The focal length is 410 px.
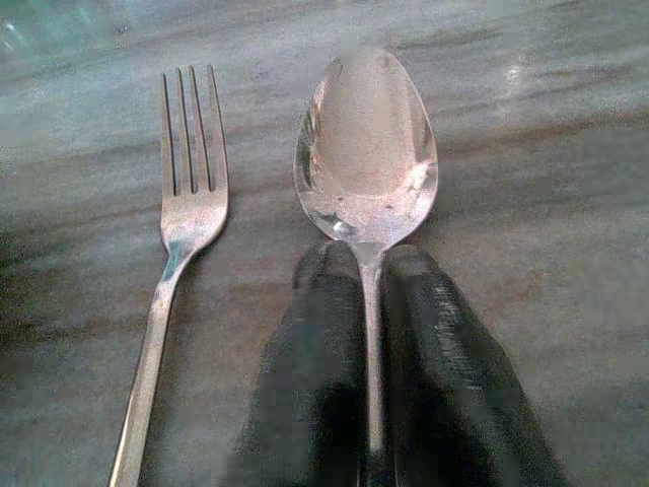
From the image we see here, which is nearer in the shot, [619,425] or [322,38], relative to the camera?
[619,425]

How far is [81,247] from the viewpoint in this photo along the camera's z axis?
11.3 centimetres

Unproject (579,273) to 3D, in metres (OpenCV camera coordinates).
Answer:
(0.054, 0.007, 0.085)

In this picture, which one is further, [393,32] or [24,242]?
[393,32]

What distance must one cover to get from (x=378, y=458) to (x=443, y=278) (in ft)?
0.13

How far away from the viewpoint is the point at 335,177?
0.12m

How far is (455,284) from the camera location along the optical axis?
8.4cm

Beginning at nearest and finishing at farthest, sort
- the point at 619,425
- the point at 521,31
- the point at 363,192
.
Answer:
the point at 619,425 → the point at 363,192 → the point at 521,31

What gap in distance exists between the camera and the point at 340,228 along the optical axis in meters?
0.11

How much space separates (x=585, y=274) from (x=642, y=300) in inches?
0.41

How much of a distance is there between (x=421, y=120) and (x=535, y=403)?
85 millimetres

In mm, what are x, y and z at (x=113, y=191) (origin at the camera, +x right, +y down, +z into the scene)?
(-64, -14, 125)

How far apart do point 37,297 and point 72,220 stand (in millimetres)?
25

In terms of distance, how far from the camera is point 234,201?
0.370ft

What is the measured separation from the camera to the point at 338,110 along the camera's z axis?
0.404 feet

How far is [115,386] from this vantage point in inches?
3.39

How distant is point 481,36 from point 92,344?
0.15 m

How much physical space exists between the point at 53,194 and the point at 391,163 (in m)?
0.11

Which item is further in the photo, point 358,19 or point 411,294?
point 358,19

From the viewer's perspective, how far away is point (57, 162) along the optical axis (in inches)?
5.49

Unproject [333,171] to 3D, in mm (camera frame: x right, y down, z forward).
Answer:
(3, -19, 119)

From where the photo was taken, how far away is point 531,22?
148mm

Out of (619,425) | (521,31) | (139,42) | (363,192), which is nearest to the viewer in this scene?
(619,425)
